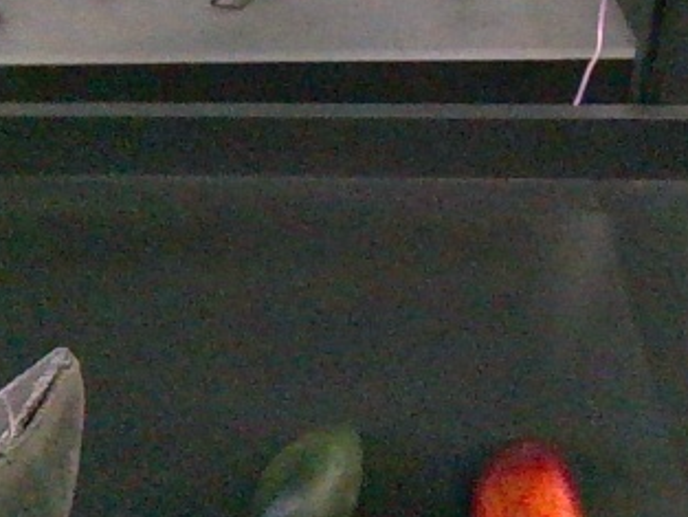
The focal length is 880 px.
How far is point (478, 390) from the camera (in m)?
0.63
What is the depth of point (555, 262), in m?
0.75
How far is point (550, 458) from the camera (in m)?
0.53
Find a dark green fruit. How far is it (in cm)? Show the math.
Position in the image: (308, 489)
Edges: (258, 489), (359, 489)
Size in the image = 359 - 258 = 101 px
True size ≈ 6.1 cm
Distance = focal length * true size / size in the image = 880 * 6.1 / 101 = 53.1 cm
